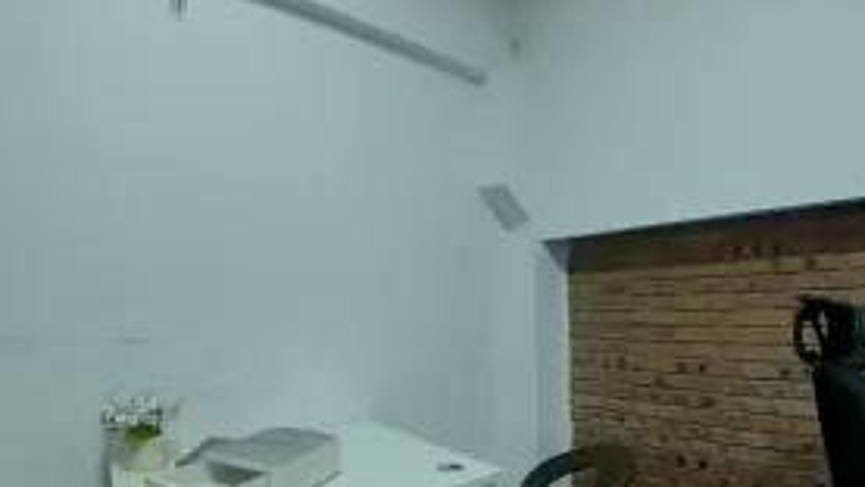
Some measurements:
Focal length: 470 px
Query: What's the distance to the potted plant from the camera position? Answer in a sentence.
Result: That's 91.9 centimetres.
